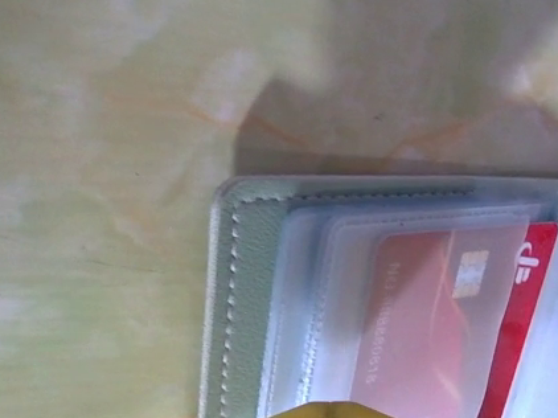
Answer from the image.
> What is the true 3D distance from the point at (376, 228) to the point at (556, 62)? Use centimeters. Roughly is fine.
6 centimeters.
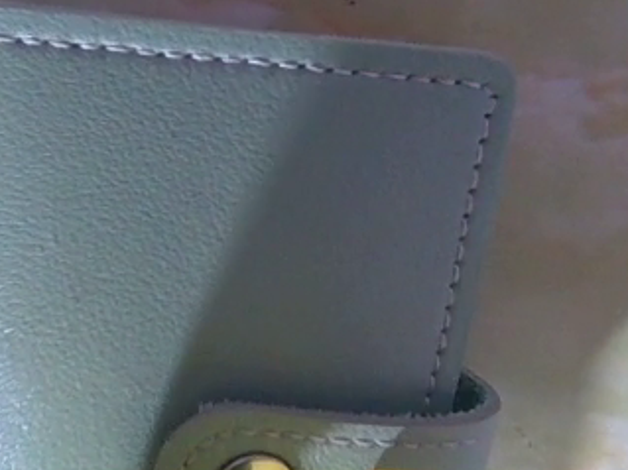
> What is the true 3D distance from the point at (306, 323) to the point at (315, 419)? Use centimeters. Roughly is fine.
1 centimeter.
